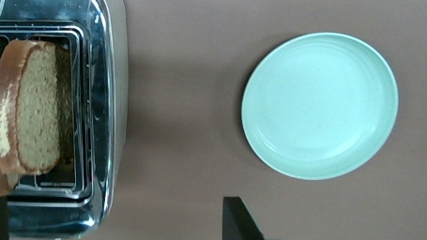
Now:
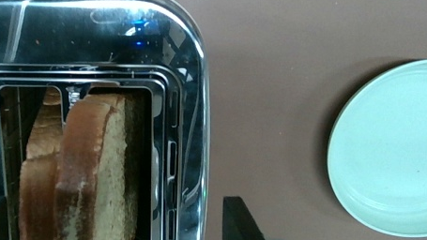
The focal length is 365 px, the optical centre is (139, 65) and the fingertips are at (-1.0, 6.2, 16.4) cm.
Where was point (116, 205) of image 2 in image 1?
[47, 119]
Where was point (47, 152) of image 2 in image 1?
out of view
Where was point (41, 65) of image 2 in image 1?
out of view
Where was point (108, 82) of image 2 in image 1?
[41, 33]
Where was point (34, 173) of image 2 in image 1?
out of view
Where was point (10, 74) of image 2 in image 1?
out of view
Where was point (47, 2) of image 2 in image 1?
out of view
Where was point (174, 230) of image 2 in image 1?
[90, 141]
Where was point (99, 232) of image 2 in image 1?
[24, 120]
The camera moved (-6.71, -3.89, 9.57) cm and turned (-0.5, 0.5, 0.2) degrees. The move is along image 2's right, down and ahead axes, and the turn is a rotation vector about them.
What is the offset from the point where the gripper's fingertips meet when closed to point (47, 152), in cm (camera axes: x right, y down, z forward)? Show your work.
Match in image 1: out of view, so can't triangulate
Depth ≈ 19.7 cm
Right of the camera = (x − centre x) × depth / focal length = (47 − 139) × 19.7 / 365 = -5.0 cm
Down from the camera = (y − centre y) × depth / focal length = (152 − 65) × 19.7 / 365 = 4.7 cm
Offset = (right, down, depth) − fingertips = (-5.0, 4.7, 19.7) − (-1.0, 6.2, 16.4) = (-4.0, -1.5, 3.3) cm
If I closed now, would that point be between the fingertips? no
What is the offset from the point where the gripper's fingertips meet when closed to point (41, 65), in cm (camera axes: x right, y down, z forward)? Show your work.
Match in image 1: out of view, so can't triangulate
Depth ≈ 20.1 cm
Right of the camera = (x − centre x) × depth / focal length = (41 − 139) × 20.1 / 365 = -5.4 cm
Down from the camera = (y − centre y) × depth / focal length = (65 − 65) × 20.1 / 365 = 0.0 cm
Offset = (right, down, depth) − fingertips = (-5.4, 0.0, 20.1) − (-1.0, 6.2, 16.4) = (-4.4, -6.2, 3.7) cm
If I closed now, would that point be between the fingertips? no
